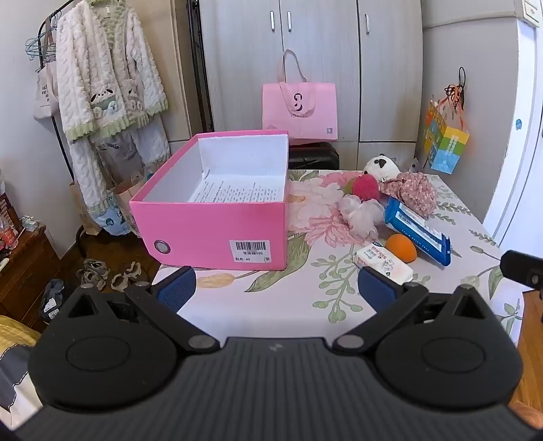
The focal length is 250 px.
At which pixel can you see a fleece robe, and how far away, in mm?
[105,75], 730 mm

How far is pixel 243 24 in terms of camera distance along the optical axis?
2.878 feet

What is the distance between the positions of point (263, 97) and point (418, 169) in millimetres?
855

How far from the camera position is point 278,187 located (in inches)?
20.48

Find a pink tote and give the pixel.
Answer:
[299,109]

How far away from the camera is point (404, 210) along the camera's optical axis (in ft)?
1.176

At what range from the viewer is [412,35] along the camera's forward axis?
2.821 ft

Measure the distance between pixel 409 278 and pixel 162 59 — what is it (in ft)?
4.424

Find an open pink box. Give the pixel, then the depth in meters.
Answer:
[217, 224], 0.293 meters

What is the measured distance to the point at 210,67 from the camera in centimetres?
98.3

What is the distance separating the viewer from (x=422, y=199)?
35.9cm

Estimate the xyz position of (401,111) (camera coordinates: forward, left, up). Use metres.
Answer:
(1.086, -0.639, 0.493)

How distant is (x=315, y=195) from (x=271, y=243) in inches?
8.59

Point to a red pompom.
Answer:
[364, 188]

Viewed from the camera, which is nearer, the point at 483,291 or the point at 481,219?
the point at 483,291

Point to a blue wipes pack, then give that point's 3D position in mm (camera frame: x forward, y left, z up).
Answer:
(417,230), at (325, -207, -30)

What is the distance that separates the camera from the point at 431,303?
0.079 meters

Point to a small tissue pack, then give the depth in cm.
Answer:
(384,264), 30.3 cm

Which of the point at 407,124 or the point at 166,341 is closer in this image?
the point at 166,341

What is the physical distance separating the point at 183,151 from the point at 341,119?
0.890m

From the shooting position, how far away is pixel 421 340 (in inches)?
2.09

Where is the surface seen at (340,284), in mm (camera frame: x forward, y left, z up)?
(309, -85, -96)
